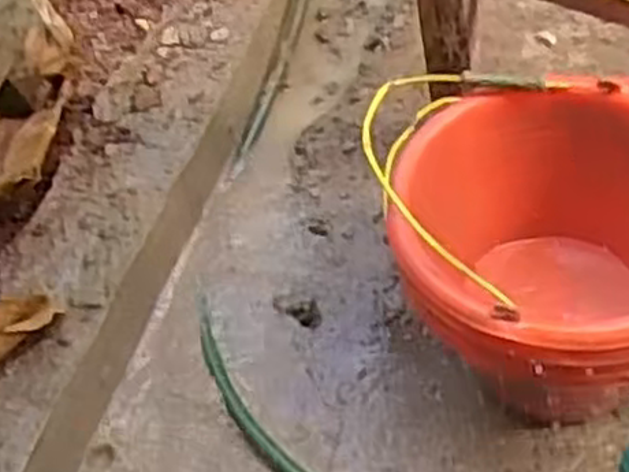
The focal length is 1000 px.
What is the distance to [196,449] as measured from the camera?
3.363ft

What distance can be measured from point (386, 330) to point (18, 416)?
1.278ft

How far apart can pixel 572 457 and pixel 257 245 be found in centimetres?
42.3

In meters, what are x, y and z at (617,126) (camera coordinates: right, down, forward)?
(0.285, -0.103, 0.934)

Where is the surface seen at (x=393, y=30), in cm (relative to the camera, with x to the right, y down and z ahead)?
(10.5, -27.4, 132.8)

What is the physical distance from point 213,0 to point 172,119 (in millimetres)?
222

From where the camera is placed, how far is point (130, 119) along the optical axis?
1.160 m

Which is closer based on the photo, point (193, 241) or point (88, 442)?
point (88, 442)

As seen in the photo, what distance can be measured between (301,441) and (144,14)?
609 mm

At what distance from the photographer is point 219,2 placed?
129.1 centimetres

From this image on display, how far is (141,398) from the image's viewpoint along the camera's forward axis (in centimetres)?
105.6

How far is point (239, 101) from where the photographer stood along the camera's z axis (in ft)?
3.999

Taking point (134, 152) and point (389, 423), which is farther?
point (134, 152)

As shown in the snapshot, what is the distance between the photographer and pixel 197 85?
1.192 meters

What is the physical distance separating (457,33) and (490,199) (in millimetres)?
166

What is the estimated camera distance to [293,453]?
1.012 m

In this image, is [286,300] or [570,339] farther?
[286,300]

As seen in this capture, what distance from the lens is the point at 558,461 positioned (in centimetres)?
100.1

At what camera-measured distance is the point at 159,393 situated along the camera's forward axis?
3.482ft

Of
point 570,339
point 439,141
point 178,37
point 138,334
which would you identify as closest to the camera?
point 570,339

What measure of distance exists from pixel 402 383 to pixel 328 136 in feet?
1.100

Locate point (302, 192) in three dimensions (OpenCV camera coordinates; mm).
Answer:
(-14, -53, 1195)

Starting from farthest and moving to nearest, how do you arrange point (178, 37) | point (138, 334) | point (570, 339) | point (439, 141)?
1. point (178, 37)
2. point (138, 334)
3. point (439, 141)
4. point (570, 339)
